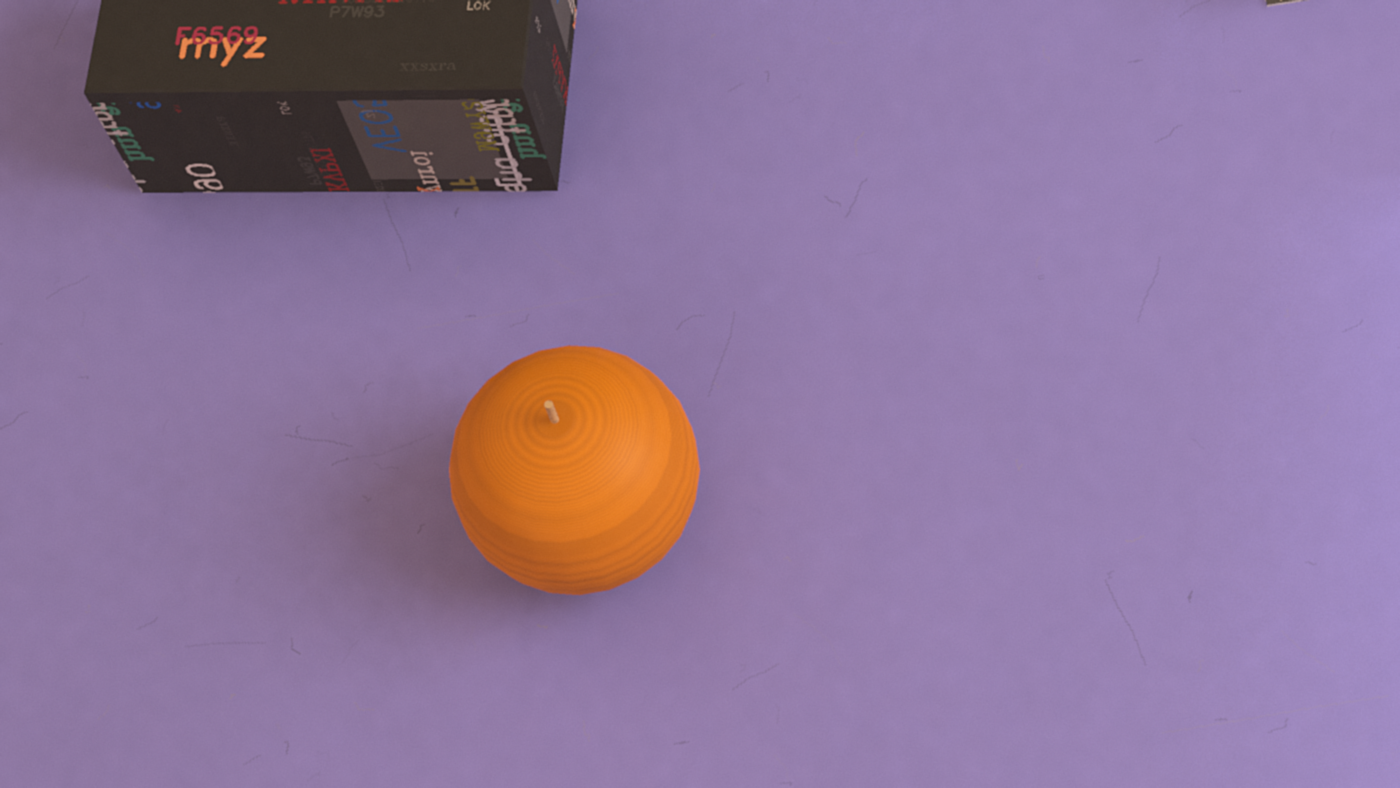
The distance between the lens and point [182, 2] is 95.7 centimeters.
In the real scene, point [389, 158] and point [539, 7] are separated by 7.1 centimeters, point to point.
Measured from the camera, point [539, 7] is 95.0 centimeters away.
